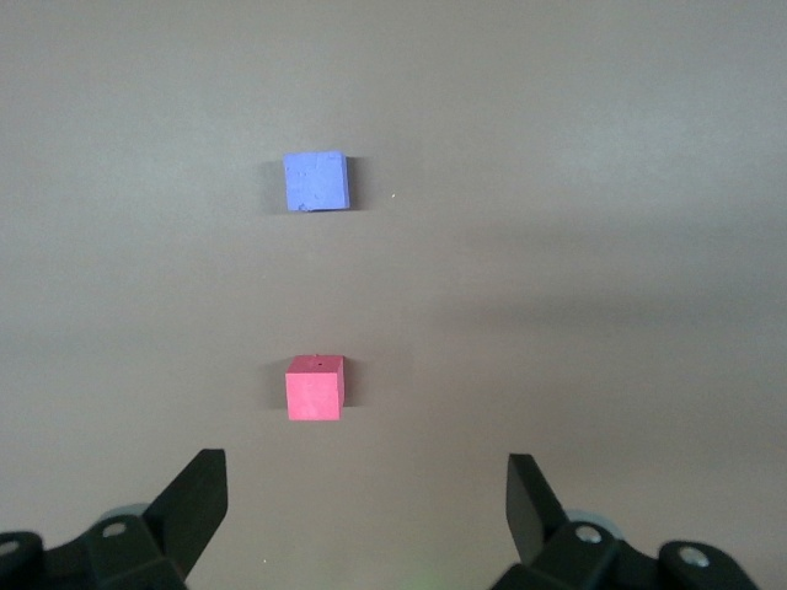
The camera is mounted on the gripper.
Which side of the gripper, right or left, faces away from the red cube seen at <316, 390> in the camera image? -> right
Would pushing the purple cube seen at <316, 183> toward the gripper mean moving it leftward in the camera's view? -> no
